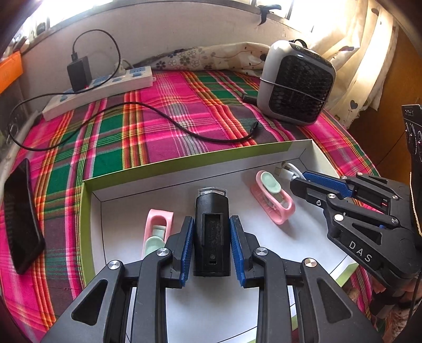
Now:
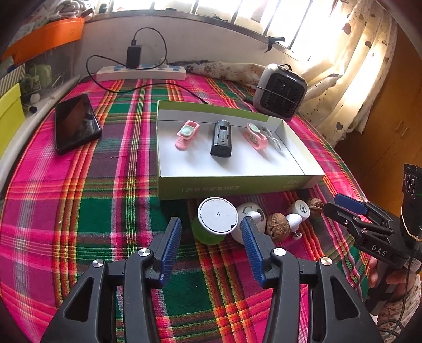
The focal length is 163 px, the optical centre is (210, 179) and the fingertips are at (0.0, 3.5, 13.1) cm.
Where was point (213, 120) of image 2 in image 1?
[191, 176]
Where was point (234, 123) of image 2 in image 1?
[233, 168]
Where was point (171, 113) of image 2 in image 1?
[120, 188]
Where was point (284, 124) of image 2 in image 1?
[313, 147]
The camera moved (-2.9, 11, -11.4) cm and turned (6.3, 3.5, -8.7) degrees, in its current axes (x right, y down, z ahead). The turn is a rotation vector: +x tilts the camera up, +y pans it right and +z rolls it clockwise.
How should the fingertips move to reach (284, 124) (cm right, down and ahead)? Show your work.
In image 1: (313, 147)
Lens distortion: too large to triangulate
Depth by eye: about 28.8 cm
Right of the camera: about 14.7 cm
Down from the camera: about -10.9 cm
Offset = (right, down, depth) - fingertips = (14.7, -10.9, 28.8) - (0.0, 3.5, 13.1) = (14.7, -14.4, 15.7) cm
Would the fingertips close on that exact spot? no
